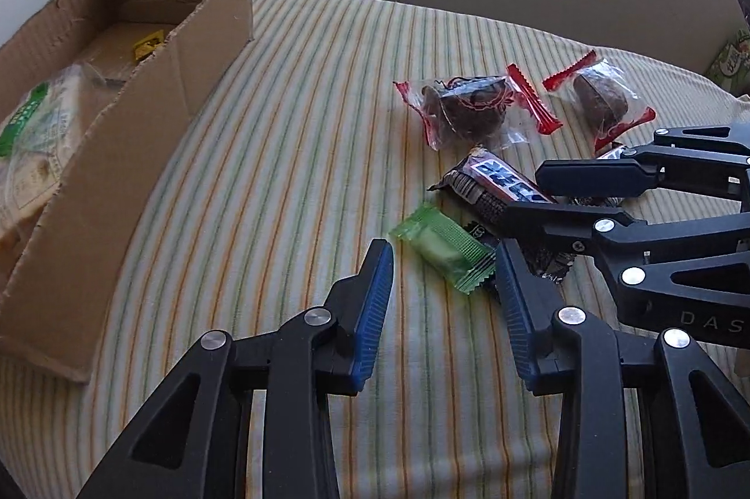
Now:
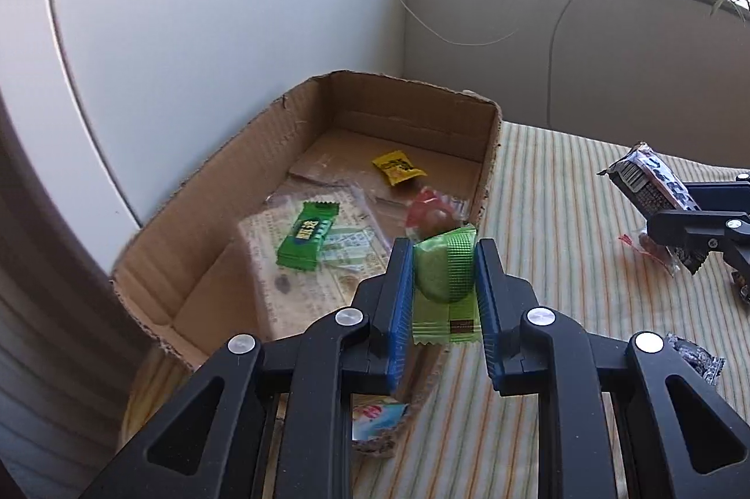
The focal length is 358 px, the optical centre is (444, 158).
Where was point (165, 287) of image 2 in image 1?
out of view
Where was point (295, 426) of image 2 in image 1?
on the gripper
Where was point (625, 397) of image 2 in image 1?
on the gripper
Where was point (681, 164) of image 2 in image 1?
[526, 32]
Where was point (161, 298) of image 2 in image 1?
out of view
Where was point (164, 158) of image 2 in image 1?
out of view
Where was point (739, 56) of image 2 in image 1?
out of view
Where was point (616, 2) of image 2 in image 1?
out of view
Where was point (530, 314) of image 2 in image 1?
on the gripper
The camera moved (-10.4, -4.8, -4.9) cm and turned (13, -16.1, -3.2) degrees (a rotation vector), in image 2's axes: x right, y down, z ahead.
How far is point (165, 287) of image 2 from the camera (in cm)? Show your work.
In image 1: out of view, so can't triangulate
Depth ≈ 15.6 cm
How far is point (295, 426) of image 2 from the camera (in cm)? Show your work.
In image 1: it moves with the camera, so can't triangulate
Depth ≈ 4.6 cm
